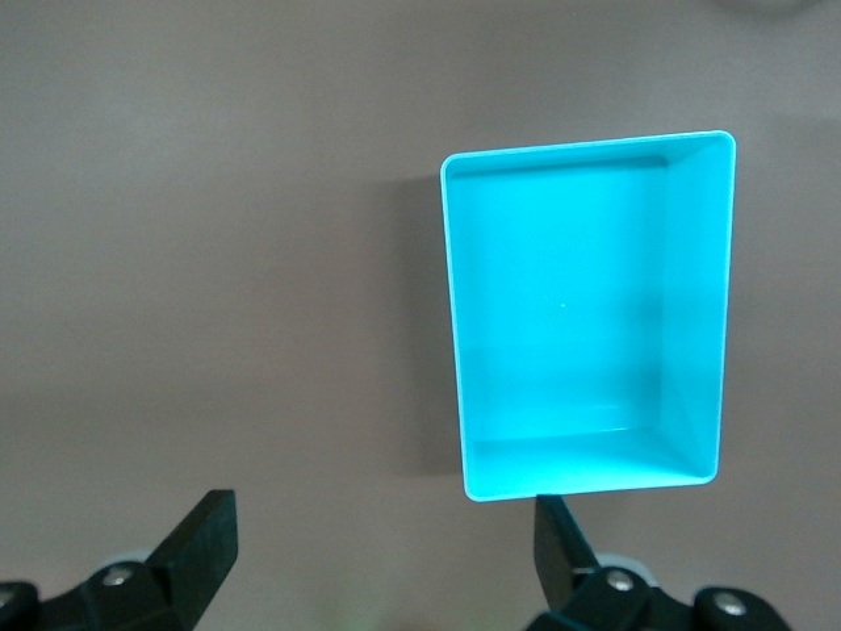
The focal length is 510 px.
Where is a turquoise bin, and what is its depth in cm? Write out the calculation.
Position in the image: (588, 249)
Endpoints: (453, 326), (726, 306)
Apparent size = √((726 - 453)² + (326 - 306)²) = 274 px
True size ≈ 25.9 cm
Distance = focal length × true size / apparent size = 510 × 25.9 / 274 = 48.2 cm
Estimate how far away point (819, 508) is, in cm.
60.1
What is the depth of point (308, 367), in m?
0.565
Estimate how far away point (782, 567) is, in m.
0.621
